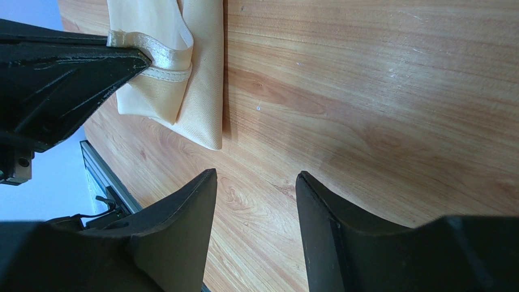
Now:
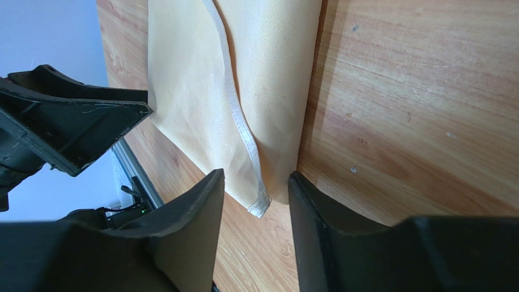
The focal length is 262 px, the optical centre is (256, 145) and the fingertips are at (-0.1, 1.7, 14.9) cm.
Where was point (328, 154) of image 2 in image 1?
[242, 102]
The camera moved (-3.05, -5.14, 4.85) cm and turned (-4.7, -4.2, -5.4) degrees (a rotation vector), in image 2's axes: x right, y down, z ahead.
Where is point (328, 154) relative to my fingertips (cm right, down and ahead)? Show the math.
In image 1: (242, 102)
Lens distortion: small
Without the rotation = (242, 102) rotated by (4.7, 4.2, 5.4) degrees = (266, 79)
Shift in y = 79 - 154 = -75 px
Pixels from centre = 79 - 145 = -66 px
Depth = (focal length × move down - pixels from centre × move ahead) / shift = (262 × (-5.14) - (-66) × 4.85) / (-75) = (-1346.68 - (-320.1)) / (-75) = -1026.58 / (-75) = 13.7 cm
Right of the camera = (x - centre x) × depth / focal length = (328 - 256) × 13.7 / 262 = 3.8 cm
Down from the camera = (y - centre y) × depth / focal length = (154 - 145) × 13.7 / 262 = 0.5 cm
Offset = (right, down, depth) - fingertips = (3.8, 0.5, 13.7) - (-0.1, 1.7, 14.9) = (3.9, -1.2, -1.2) cm
Between the fingers? maybe
